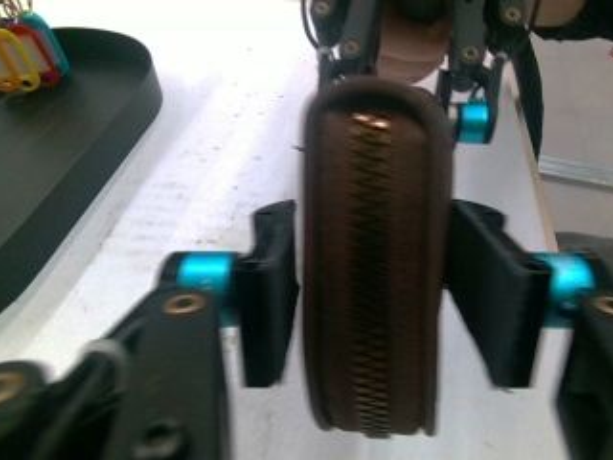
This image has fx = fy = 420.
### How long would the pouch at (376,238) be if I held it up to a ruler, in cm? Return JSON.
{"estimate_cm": 8.2}

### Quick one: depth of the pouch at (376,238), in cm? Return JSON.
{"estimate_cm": 8.8}

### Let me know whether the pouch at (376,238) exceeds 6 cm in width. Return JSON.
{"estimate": false}

